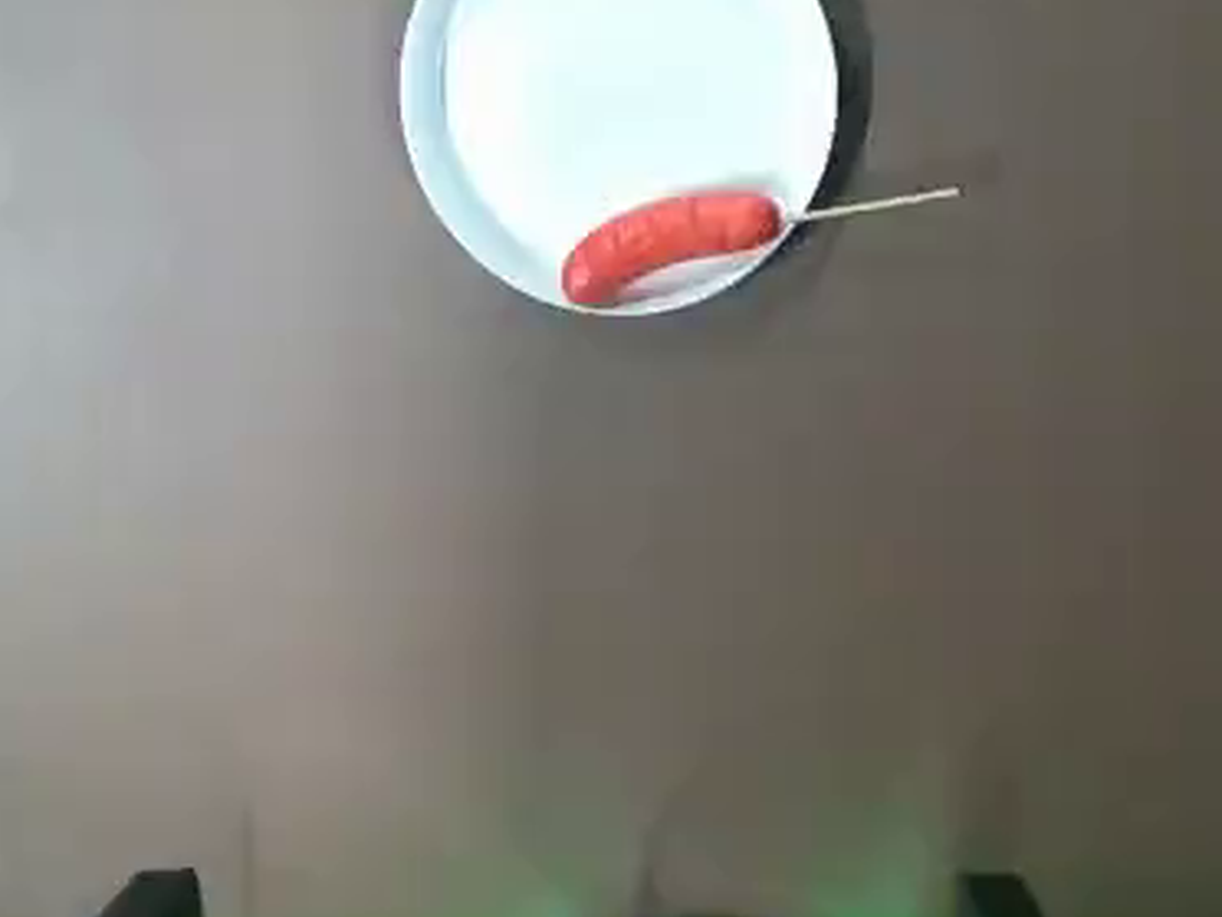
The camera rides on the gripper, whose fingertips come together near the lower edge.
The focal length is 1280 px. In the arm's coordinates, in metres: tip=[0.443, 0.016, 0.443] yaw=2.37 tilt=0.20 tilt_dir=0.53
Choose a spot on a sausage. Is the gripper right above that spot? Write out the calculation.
Sausage: at (688, 228)
Going straight down, the gripper lands at: (693, 265)
Gap right in the image ≈ -0.003 m
Gap up in the image ≈ 0.018 m
Image right, in the arm's axes = (cos(yaw), sin(yaw)) = (cos(2.37), sin(2.37)) = (-0.717, 0.697)
Image up, in the arm's axes = (-sin(yaw), cos(yaw)) = (-0.697, -0.717)
Move = gap right · image right + gap up · image up = -0.003 · (-0.717, 0.697) + 0.018 · (-0.697, -0.717) = (-0.010, -0.015) m
Goal = tip + move = (0.443, 0.016) + (-0.010, -0.015) = (0.433, 0.001) m
Length of the move = √((-0.010)² + (-0.015)²) = 0.018 m
Lined up (within 0.02 m)? 0.018 < 0.02, so yes
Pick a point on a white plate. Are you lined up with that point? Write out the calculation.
White plate: at (622, 47)
Going straight down, the gripper lands at: (693, 265)
Gap right in the image ≈ -0.031 m
Gap up in the image ≈ 0.092 m
Image right, in the arm's axes = (cos(yaw), sin(yaw)) = (cos(2.37), sin(2.37)) = (-0.717, 0.697)
Image up, in the arm's axes = (-sin(yaw), cos(yaw)) = (-0.697, -0.717)
Move = gap right · image right + gap up · image up = -0.031 · (-0.717, 0.697) + 0.092 · (-0.697, -0.717) = (-0.042, -0.088) m
Goal = tip + move = (0.443, 0.016) + (-0.042, -0.088) = (0.401, -0.072) m
Length of the move = √((-0.042)² + (-0.088)²) = 0.098 m
Lined up (within 0.02 m)? 0.098 ≥ 0.02, so no
